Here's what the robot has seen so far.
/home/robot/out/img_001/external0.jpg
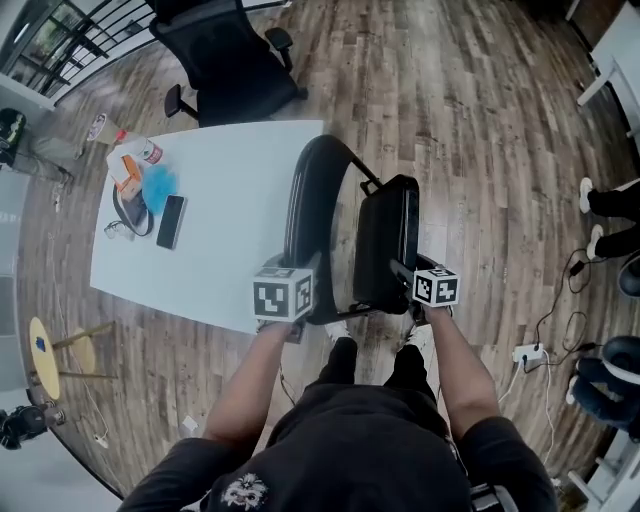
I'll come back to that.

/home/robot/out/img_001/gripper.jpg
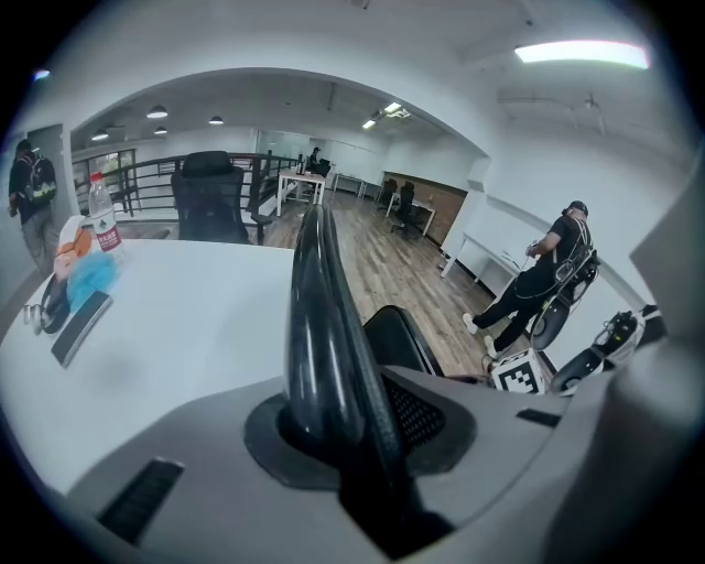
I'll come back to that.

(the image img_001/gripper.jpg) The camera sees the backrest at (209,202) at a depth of 0.87 m.
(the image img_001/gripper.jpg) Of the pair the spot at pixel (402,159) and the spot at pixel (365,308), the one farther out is the spot at pixel (402,159).
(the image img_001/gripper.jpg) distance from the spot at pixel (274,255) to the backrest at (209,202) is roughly 1.04 m
